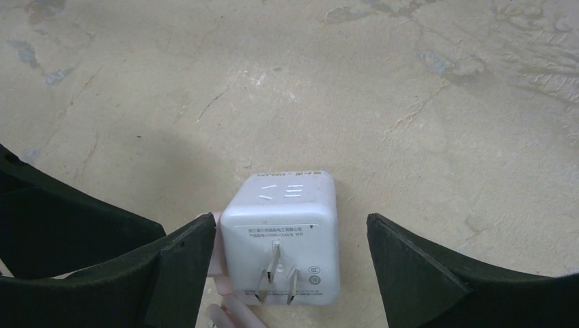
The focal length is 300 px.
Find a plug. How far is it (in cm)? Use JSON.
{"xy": [278, 221], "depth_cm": 13.7}
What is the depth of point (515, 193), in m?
0.192
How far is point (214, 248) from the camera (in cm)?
15.0
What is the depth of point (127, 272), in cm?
7.5
